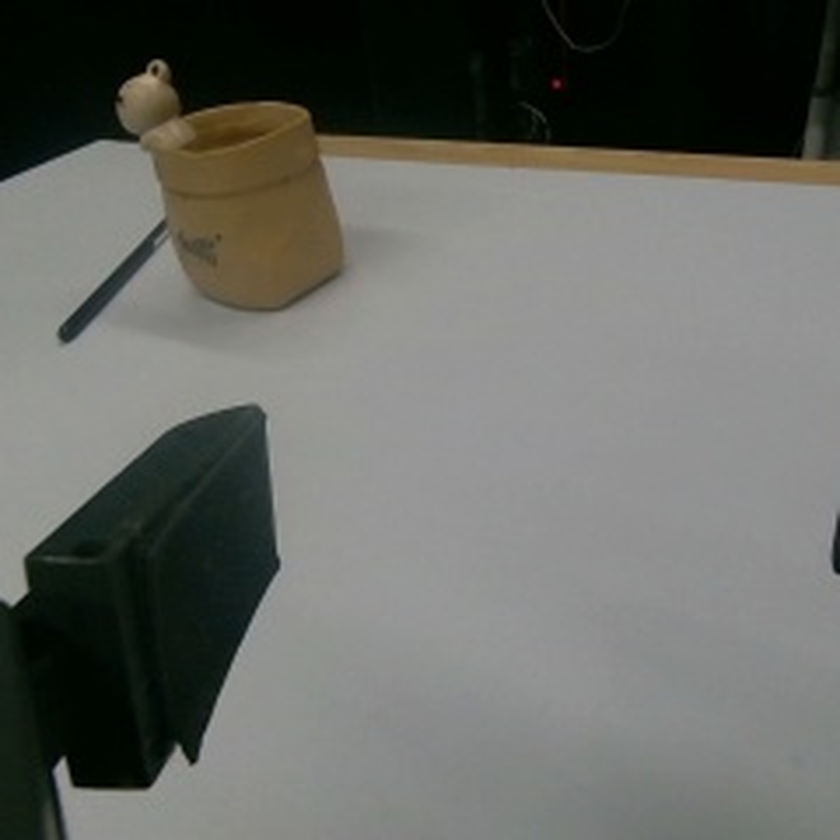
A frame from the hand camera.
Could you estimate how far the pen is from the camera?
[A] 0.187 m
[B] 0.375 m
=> B
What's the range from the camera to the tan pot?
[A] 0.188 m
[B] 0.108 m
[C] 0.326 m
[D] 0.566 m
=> C
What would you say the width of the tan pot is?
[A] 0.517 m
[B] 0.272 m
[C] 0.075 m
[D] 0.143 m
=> C
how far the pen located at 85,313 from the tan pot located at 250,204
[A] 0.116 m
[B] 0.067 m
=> A
